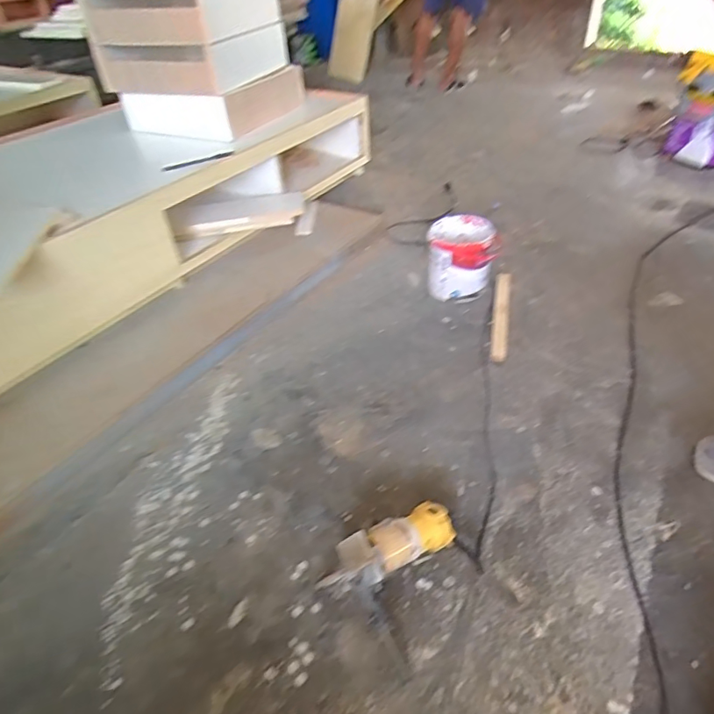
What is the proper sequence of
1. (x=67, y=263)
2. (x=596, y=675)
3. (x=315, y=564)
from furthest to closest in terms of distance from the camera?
1. (x=67, y=263)
2. (x=315, y=564)
3. (x=596, y=675)

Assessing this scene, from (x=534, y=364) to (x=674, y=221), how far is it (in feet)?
3.037

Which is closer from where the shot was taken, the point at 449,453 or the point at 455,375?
the point at 449,453

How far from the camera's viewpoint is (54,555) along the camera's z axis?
92.1 cm

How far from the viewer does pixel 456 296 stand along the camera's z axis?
4.629 feet

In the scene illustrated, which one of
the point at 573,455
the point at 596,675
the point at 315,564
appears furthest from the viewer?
the point at 573,455

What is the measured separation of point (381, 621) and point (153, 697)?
358 mm

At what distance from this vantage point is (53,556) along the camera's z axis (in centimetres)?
91.9

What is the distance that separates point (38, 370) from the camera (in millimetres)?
1182

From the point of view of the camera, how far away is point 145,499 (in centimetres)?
99.4

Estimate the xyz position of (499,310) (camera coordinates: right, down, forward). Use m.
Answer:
(0.394, -0.130, 1.364)

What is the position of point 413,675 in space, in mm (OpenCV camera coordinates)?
(85, 479, 741)

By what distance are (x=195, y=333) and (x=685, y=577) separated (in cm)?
122.1

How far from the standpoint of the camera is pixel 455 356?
4.120 feet

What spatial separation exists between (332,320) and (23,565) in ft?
2.878

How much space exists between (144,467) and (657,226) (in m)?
1.711

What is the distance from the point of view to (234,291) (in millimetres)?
1458

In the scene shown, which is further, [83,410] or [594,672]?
[83,410]

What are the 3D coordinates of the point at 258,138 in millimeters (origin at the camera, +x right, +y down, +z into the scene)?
(-310, -688, 1552)

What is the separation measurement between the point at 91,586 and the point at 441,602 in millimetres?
610

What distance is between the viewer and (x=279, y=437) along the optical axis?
1.099 meters

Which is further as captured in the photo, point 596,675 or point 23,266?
point 23,266

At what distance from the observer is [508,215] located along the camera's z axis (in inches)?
69.79
